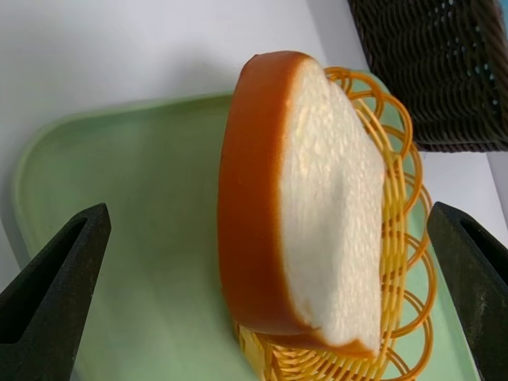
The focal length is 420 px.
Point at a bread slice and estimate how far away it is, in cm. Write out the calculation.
Location: (301, 166)
Endpoints: (297, 347), (304, 54)
Size in the image = √((304 − 297)² + (347 − 54)²) = 293 px
Physical size ≈ 9.7 cm
Depth = focal length × physical size ÷ size in the image = 420 × 9.7 ÷ 293 = 13.9 cm
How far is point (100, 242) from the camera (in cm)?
11.3
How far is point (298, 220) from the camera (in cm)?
12.7
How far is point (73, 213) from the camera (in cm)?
17.4
